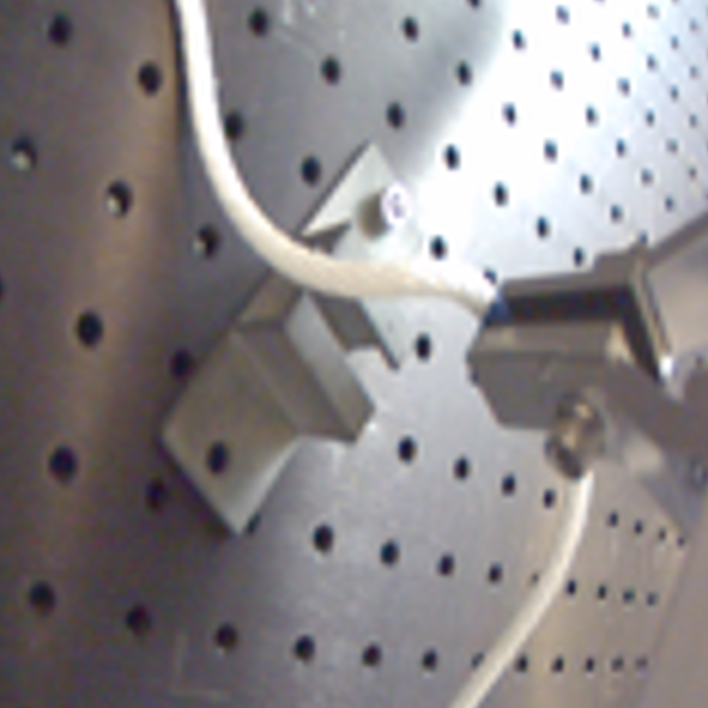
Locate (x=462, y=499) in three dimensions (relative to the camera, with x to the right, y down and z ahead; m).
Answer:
(0.035, 0.035, 0.202)

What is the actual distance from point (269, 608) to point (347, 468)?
36 millimetres

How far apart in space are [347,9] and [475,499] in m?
0.123

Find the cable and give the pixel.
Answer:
[329,263]

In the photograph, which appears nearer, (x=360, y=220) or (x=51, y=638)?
(x=51, y=638)

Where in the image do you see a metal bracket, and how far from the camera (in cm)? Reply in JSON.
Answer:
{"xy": [275, 396], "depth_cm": 15.9}

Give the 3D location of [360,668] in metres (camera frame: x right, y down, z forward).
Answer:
(0.002, 0.070, 0.179)

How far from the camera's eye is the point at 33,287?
129 millimetres

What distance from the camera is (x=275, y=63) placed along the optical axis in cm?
16.3

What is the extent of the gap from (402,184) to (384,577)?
0.289 feet

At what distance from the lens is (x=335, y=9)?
0.174 m

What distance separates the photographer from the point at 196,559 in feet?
0.495

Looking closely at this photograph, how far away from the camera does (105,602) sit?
13.7cm

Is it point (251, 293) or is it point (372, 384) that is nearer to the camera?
point (251, 293)

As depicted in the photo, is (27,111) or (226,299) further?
(226,299)

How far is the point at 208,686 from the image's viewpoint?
15.2 cm

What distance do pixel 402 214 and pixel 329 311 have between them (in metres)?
0.035

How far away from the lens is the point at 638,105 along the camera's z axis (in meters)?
0.271

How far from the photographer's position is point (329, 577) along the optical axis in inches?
6.80
